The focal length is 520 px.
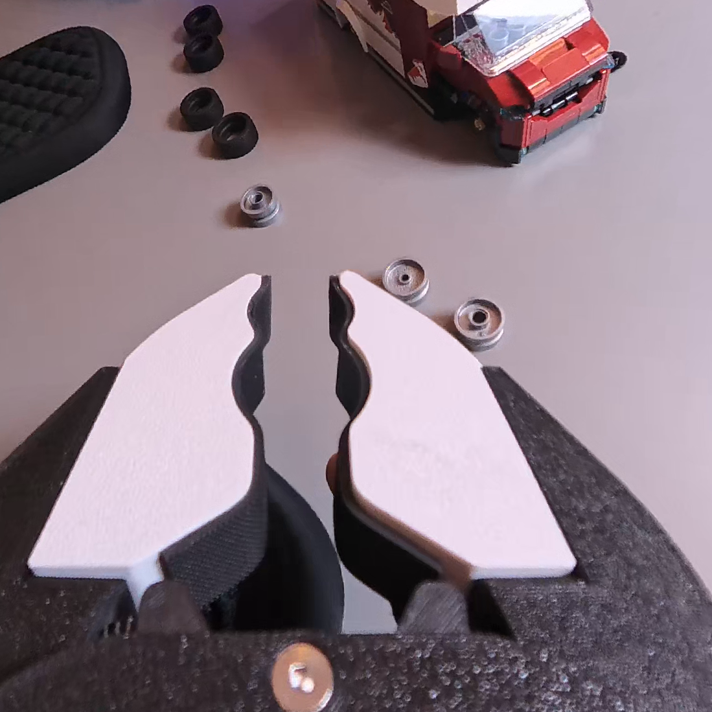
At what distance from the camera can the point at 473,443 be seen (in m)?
0.083

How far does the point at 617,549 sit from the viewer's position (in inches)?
2.81

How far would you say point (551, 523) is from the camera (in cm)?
7.4

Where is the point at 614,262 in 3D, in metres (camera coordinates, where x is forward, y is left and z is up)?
(0.206, -0.095, 0.037)

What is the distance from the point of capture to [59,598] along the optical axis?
59mm

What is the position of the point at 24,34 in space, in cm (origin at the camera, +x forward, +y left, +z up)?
(36.9, 26.7, 25.9)

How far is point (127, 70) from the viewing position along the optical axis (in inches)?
12.59

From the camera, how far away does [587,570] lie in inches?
2.72

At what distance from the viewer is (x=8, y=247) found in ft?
0.919

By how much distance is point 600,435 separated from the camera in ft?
0.607

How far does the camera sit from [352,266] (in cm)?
22.8

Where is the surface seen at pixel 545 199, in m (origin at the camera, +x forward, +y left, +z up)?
(0.222, -0.076, 0.067)
